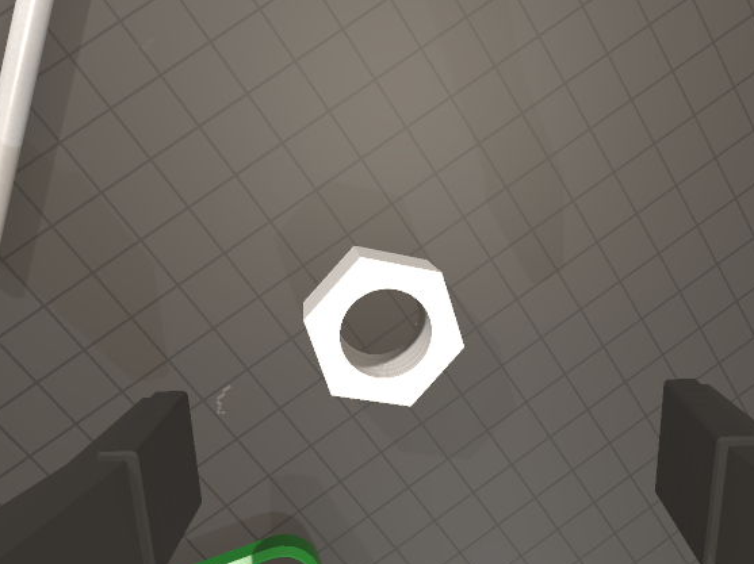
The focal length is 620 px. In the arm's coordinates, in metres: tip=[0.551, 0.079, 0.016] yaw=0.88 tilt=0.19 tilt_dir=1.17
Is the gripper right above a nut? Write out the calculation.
Nut: pixel (400, 364)
Spot straight below the gripper: (402, 385)
Error right in the image ≈ -0.002 m
Error up in the image ≈ 0.010 m
Image right, in the arm's axes = (cos(yaw), sin(yaw)) = (cos(0.88), sin(0.88)) = (0.637, 0.771)
Image up, in the arm's axes = (-sin(yaw), cos(yaw)) = (-0.771, 0.637)
Move = error right * image right + error up * image up = -0.002 * (0.637, 0.771) + 0.010 * (-0.771, 0.637) = (-0.009, 0.005) m
New position = tip + move = (0.551, 0.079) + (-0.009, 0.005) = (0.542, 0.084) m
Length of the move = sqrt((-0.009)^2 + 0.005^2) = 0.010 m
Lined up (within 0.02 m)? 0.010 < 0.02, so yes
